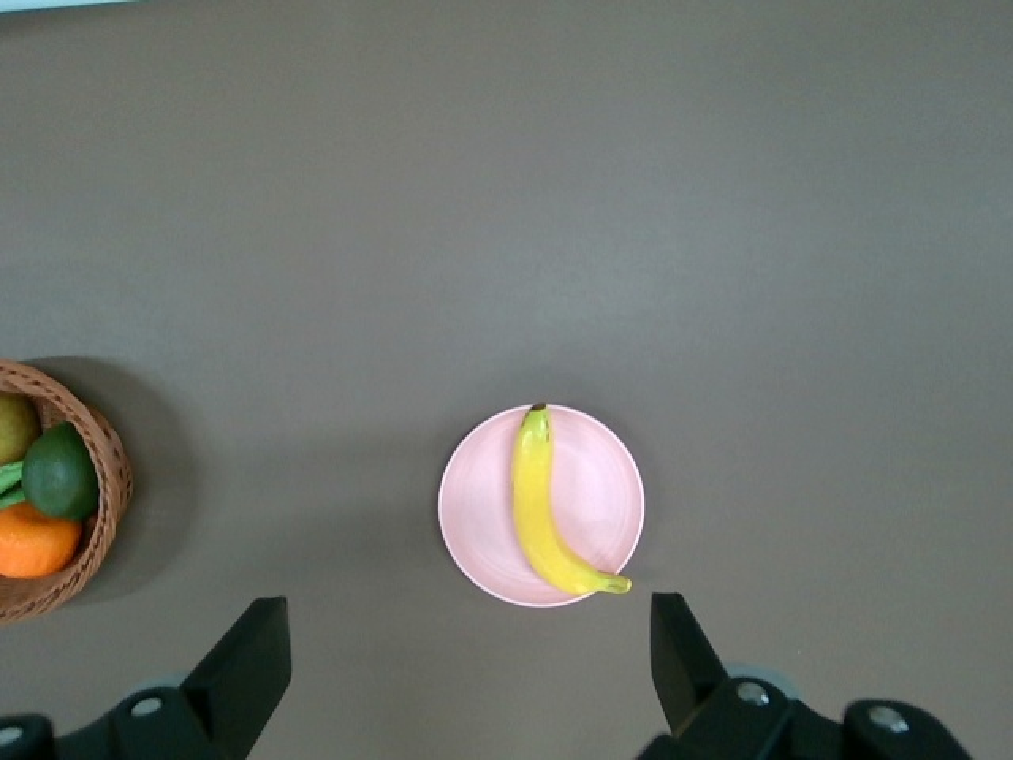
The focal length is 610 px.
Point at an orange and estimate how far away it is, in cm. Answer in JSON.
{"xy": [37, 542], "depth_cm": 54.6}
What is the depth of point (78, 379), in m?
0.61
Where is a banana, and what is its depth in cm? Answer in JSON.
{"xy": [554, 561], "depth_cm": 58.5}
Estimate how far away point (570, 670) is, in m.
0.62
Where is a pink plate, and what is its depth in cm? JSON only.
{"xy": [595, 478], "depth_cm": 60.1}
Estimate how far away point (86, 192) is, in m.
0.60
